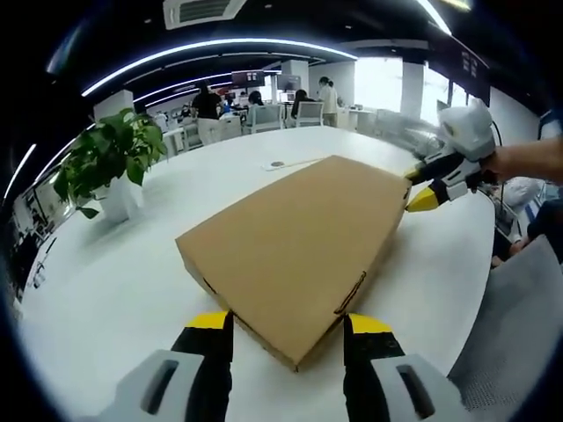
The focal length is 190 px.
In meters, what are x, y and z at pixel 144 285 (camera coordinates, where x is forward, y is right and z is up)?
(0.214, -0.228, -0.087)

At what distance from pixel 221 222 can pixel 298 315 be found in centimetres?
11.0

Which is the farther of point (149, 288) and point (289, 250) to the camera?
point (149, 288)

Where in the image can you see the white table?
(114,281)

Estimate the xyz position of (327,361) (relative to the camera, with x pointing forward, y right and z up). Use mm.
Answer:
(148, 37, -131)

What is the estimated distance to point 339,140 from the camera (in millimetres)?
798

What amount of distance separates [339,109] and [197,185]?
375.6 cm

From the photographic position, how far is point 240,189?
424 millimetres

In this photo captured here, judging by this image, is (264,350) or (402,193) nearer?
(264,350)

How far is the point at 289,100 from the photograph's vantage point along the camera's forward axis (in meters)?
3.01

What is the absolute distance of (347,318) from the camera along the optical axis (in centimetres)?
10.2

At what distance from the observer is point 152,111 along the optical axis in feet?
12.39

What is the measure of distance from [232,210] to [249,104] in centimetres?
291.3

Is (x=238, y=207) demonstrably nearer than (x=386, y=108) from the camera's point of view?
Yes

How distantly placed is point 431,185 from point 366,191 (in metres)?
0.11

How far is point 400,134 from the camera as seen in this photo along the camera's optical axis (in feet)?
7.35

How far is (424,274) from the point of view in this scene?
215 mm

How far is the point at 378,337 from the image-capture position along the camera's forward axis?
7.6 cm

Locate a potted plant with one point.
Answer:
[113, 163]
